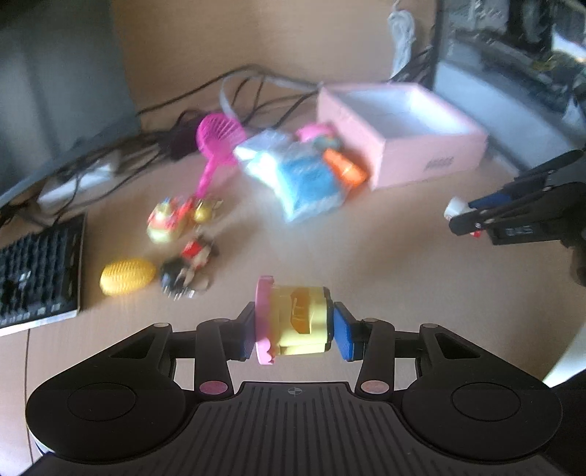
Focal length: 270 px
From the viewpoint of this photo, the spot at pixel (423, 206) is 12.0 inches away.
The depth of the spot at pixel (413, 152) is 11.6 inches.
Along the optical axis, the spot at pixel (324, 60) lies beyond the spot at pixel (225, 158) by 2.9 inches.
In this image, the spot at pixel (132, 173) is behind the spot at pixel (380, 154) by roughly 3.6 inches.
